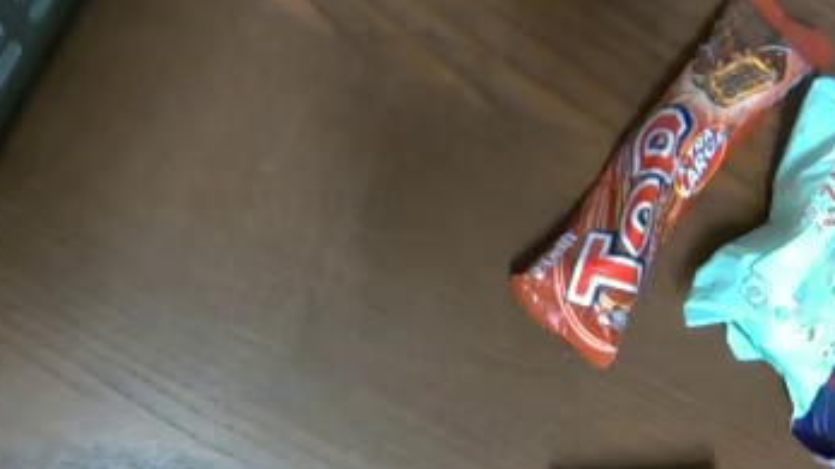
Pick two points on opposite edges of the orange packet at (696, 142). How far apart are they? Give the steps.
Physical size ≈ 17.0 cm
Endpoints: (553, 330), (792, 19)
Size in pixels = √((792 - 553)² + (330 - 19)²) = 392 px
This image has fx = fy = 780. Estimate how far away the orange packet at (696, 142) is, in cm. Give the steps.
Distance = focal length × physical size / size in pixels = 780 × 17.0 / 392 = 33.8 cm
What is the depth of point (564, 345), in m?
0.337
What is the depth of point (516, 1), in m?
0.337
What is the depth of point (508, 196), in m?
0.336
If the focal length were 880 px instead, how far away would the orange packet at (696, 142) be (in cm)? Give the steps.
Distance = focal length × physical size / size in pixels = 880 × 17.0 / 392 = 38.2 cm
